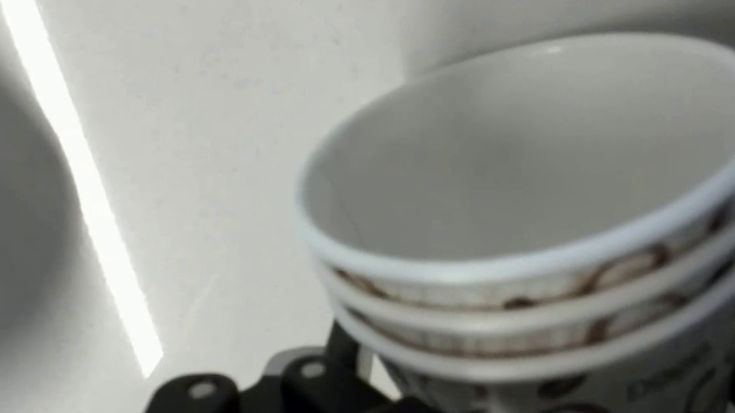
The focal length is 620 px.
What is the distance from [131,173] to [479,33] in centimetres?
10.1

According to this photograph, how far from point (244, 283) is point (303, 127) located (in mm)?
53

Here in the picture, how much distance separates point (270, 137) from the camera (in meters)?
0.170

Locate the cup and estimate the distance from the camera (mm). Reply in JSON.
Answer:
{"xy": [541, 161], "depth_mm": 157}

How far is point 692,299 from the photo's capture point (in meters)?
0.103

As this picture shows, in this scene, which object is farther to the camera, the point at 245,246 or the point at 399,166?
the point at 245,246

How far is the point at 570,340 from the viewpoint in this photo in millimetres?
100

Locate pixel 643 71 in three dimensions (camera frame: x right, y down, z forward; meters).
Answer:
(0.065, -0.032, 0.143)

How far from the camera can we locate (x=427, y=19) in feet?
0.508

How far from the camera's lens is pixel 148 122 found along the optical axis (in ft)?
0.561

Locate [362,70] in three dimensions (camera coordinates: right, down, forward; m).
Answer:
(-0.001, -0.035, 0.161)

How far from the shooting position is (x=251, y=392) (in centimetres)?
11.7

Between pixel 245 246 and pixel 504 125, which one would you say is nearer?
pixel 504 125

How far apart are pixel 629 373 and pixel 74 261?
15.8 cm

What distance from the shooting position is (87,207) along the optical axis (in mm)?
182

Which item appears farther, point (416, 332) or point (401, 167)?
point (401, 167)

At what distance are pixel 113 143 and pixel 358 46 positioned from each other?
0.236 feet

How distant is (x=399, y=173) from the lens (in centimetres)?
15.6
